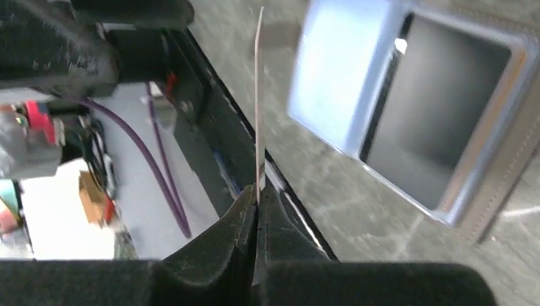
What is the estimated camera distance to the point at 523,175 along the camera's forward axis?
0.168m

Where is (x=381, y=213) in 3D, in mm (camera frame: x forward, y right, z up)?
(239, 69, -37)

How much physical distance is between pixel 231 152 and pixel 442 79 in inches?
9.34

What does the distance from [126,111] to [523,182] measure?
0.598 m

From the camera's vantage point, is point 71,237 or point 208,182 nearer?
point 208,182

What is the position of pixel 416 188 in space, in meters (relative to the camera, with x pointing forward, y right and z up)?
(0.200, 0.076, -0.018)

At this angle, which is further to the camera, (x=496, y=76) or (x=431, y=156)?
(x=431, y=156)

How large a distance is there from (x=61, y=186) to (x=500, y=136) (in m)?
3.163

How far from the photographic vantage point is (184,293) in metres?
0.042

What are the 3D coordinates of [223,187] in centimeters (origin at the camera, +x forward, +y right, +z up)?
(39.7, -4.8, -3.5)

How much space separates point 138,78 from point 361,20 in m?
0.298

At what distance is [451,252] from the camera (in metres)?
0.204

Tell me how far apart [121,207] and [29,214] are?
91.14 inches

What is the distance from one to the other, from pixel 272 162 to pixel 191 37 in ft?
0.586

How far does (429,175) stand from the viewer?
193 mm

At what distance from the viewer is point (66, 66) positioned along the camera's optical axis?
146mm

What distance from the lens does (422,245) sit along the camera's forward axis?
0.218m

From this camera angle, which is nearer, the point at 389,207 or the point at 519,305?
the point at 519,305

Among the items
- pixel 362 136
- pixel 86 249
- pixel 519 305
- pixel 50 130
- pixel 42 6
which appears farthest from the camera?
pixel 86 249

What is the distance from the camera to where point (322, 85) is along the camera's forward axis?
241mm

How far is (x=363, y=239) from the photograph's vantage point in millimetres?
256

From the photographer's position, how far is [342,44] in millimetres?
223

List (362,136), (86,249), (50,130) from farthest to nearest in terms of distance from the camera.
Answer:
(86,249)
(50,130)
(362,136)
